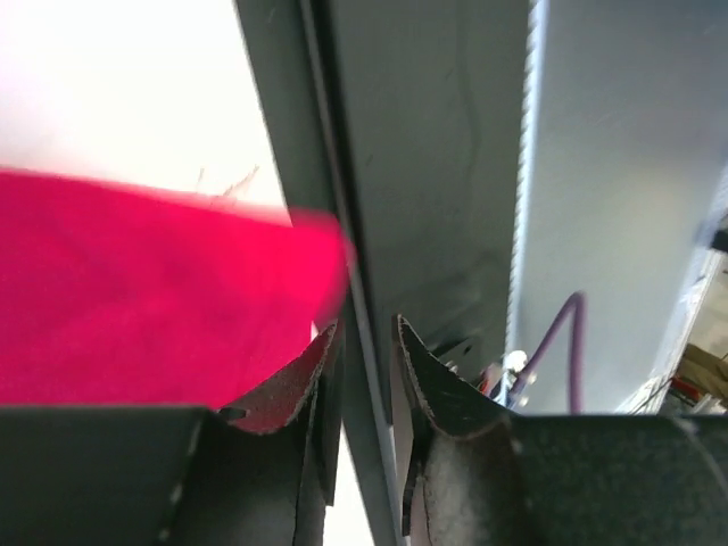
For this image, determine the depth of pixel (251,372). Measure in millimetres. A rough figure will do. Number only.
208
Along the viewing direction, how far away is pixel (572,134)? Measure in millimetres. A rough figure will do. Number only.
297
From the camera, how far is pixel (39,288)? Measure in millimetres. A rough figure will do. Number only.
155
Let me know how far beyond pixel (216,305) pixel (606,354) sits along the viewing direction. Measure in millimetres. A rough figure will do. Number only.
333
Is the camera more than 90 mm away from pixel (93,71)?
Yes
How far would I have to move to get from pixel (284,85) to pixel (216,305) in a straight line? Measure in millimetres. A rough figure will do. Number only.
95
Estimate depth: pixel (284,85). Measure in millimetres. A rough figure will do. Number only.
175
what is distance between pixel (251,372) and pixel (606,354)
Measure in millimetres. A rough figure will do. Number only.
466
